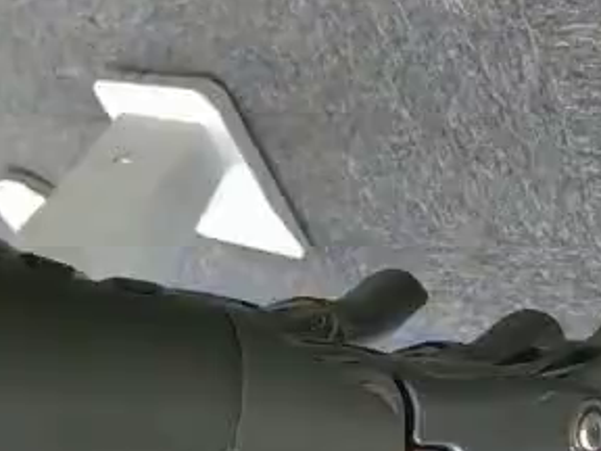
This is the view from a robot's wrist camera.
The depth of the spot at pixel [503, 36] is 2.8 feet.
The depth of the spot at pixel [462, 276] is 3.9 feet.
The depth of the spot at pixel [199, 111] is 4.1 feet.
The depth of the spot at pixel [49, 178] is 6.1 feet.
